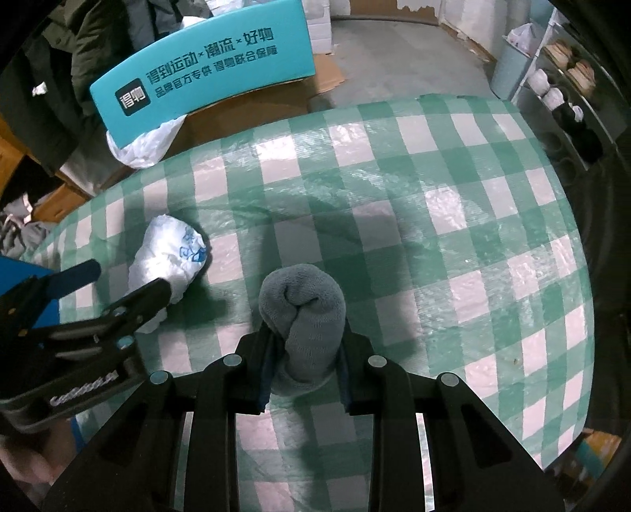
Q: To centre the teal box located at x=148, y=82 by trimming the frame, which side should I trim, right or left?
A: right
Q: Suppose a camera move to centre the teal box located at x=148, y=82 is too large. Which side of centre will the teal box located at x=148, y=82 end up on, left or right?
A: right
